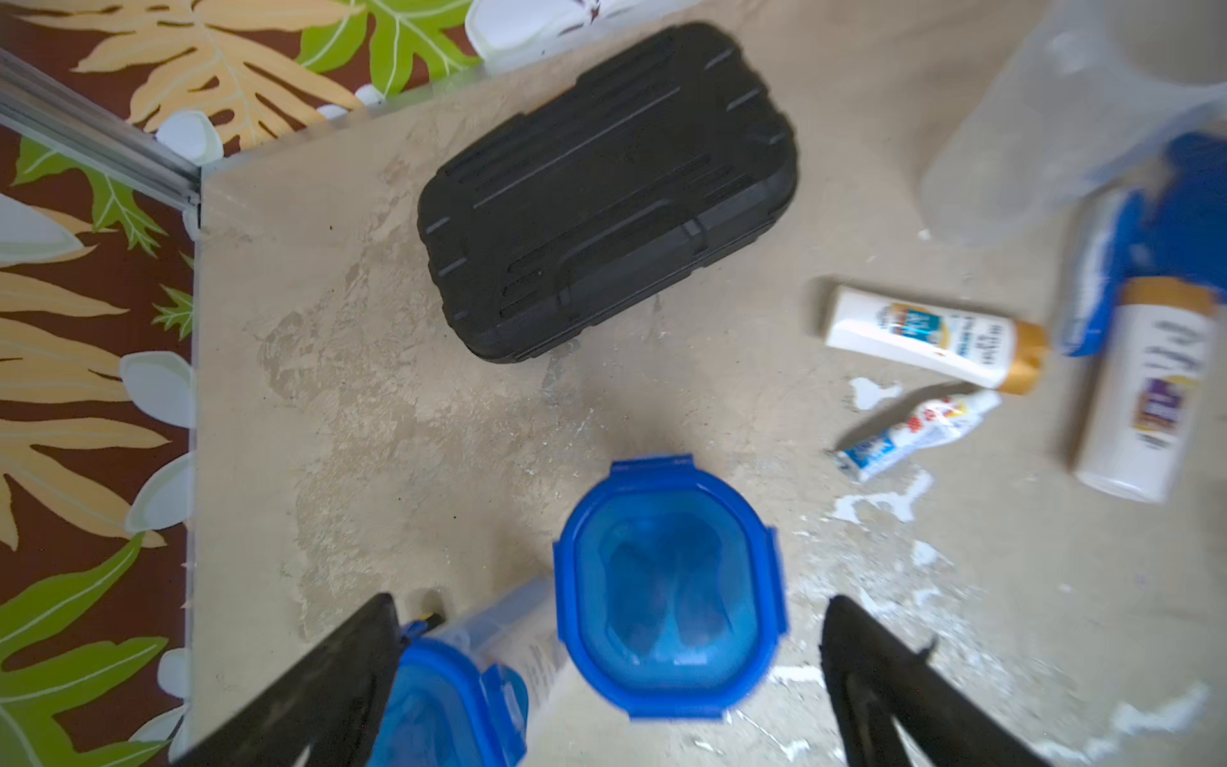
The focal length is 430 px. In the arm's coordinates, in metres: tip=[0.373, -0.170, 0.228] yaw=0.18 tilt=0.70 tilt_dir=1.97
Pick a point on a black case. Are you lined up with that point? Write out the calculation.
Black case: at (611, 192)
Spot straight below the gripper: (643, 562)
Gap right in the picture ≈ -0.025 m
Gap up in the picture ≈ 0.195 m
Picture right, in the arm's axes = (cos(yaw), sin(yaw)) = (cos(0.18), sin(0.18)) = (0.984, 0.179)
Picture up, in the arm's axes = (-sin(yaw), cos(yaw)) = (-0.179, 0.984)
Move = gap right × picture right + gap up × picture up = -0.025 × (0.984, 0.179) + 0.195 × (-0.179, 0.984) = (-0.060, 0.187) m
Target = tip + move = (0.373, -0.170) + (-0.060, 0.187) = (0.313, 0.017) m
Length of the move = √((-0.060)² + 0.187²) = 0.196 m
Lined up (within 0.02 m)? 0.196 ≥ 0.02, so no
